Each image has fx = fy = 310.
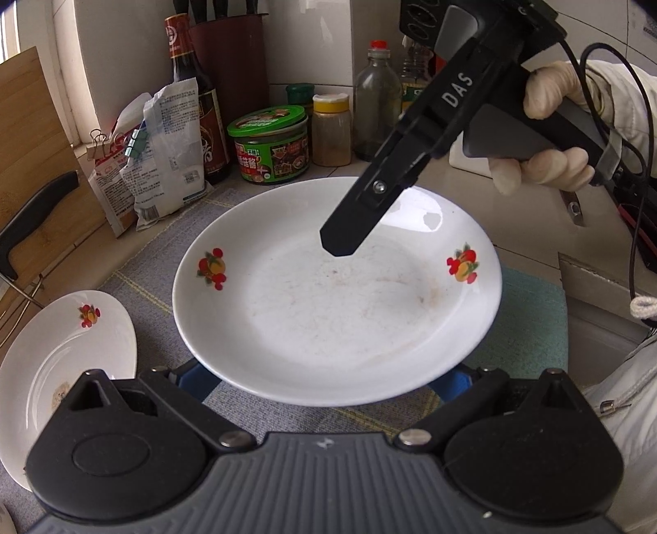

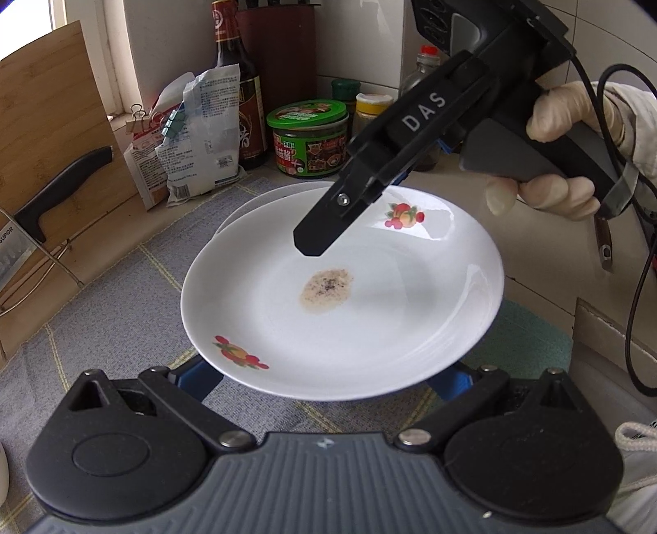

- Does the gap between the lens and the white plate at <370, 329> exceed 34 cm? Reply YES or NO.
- NO
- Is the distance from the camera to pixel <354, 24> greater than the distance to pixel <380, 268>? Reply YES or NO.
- YES
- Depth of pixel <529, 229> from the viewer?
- 30.8 cm
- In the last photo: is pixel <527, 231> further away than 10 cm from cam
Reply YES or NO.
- YES
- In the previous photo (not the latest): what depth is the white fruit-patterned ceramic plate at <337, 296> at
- 16.4 cm
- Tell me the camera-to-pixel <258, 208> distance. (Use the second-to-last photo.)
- 20.1 cm
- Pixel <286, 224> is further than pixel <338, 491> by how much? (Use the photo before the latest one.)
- 16.1 cm
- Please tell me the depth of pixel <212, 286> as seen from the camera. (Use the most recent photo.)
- 15.7 cm
